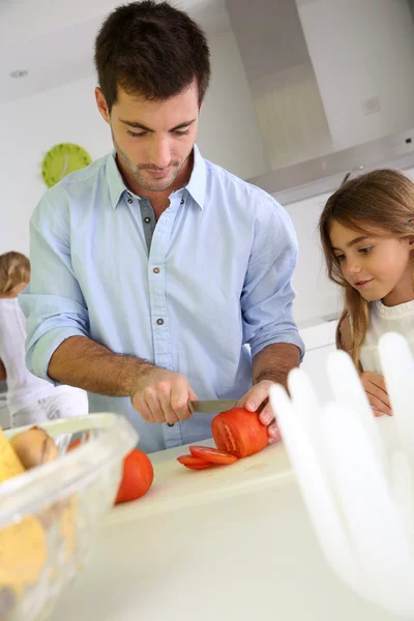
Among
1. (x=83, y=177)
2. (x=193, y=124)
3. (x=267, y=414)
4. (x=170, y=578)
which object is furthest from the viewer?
(x=83, y=177)

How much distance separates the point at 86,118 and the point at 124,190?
111 inches

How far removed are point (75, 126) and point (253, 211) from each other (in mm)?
2899

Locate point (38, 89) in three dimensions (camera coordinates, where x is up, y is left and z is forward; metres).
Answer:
(1.29, 0.98, 3.96)

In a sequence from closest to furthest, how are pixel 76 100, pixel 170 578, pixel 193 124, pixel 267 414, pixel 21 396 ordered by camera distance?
pixel 170 578
pixel 267 414
pixel 193 124
pixel 21 396
pixel 76 100

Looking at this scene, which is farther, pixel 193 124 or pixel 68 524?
pixel 193 124

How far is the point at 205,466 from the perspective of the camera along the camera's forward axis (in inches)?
36.6

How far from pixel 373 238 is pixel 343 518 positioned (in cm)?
125

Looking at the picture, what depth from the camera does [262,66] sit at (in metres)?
3.34

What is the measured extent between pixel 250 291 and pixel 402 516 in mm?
1018

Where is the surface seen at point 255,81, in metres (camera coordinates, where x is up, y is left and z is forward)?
(1.14, -0.24, 3.38)

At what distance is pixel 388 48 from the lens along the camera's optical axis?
3.51m

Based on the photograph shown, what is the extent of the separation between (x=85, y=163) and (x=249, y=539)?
3607mm

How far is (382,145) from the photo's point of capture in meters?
3.06

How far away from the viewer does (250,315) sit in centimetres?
138

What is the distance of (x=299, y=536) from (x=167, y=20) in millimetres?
939

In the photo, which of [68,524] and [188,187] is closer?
[68,524]

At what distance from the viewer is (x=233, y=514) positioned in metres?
0.66

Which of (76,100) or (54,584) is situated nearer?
(54,584)

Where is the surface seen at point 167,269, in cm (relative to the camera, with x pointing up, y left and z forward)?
(8, 8, 132)

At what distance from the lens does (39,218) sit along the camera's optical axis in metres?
1.38

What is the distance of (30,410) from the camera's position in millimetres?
3094

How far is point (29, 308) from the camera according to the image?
1348mm
